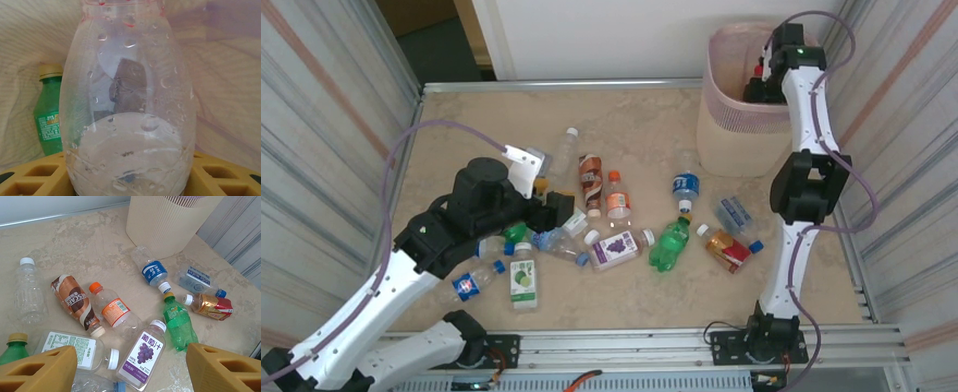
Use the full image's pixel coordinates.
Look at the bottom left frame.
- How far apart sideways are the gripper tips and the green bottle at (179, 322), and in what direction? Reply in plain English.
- About 4.6 inches right.
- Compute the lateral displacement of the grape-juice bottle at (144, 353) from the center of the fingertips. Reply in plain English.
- Approximately 1.3 inches right.
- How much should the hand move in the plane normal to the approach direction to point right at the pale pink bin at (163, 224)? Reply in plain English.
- The offset is 3.6 inches right and 1.9 inches up.
